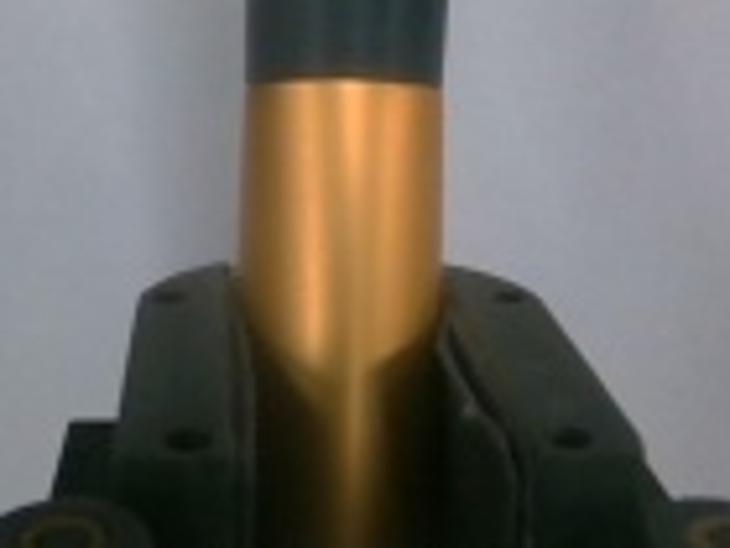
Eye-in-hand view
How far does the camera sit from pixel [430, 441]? 8.4 cm
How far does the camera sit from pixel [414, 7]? 8.2 cm
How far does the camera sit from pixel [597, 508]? 6.9 cm
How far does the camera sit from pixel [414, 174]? 8.2 cm
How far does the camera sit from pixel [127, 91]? 17.9 cm
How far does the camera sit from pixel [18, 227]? 17.4 cm
